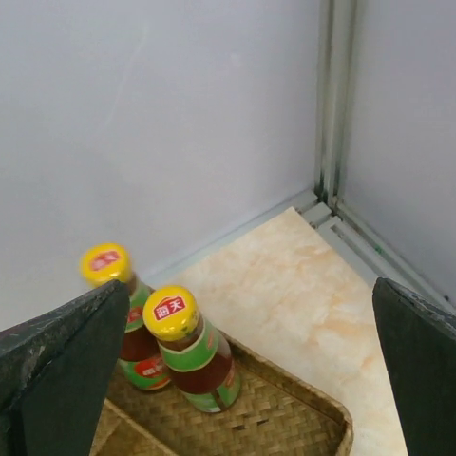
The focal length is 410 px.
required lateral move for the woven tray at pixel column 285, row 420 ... Right.
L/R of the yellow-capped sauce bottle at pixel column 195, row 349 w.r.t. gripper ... Left.
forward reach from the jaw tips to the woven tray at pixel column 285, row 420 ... 3.1 centimeters.
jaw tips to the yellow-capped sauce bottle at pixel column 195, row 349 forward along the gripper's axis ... 3.7 centimeters.
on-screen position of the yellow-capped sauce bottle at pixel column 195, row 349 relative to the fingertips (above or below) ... Below.
